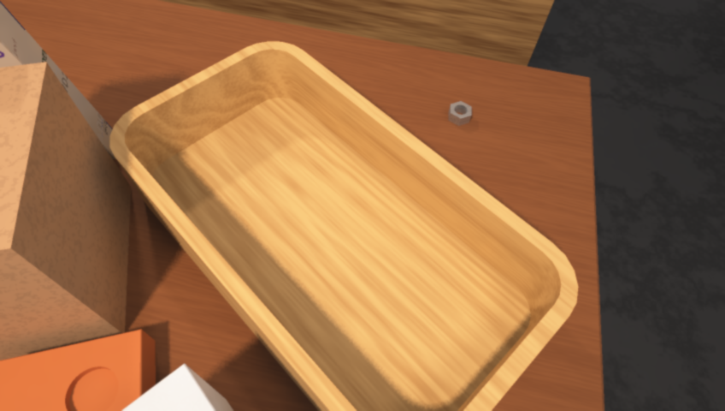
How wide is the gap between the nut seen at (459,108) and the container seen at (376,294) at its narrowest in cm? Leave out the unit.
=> 7.1
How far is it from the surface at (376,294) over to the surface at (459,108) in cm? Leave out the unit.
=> 17.0
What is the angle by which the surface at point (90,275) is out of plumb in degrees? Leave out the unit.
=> 0
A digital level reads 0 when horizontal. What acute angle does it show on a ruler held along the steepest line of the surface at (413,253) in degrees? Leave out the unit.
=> 0
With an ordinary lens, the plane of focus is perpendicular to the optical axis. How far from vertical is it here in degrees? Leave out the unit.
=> 57
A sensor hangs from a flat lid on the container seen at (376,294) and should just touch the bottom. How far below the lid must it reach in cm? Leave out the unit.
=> 4.5
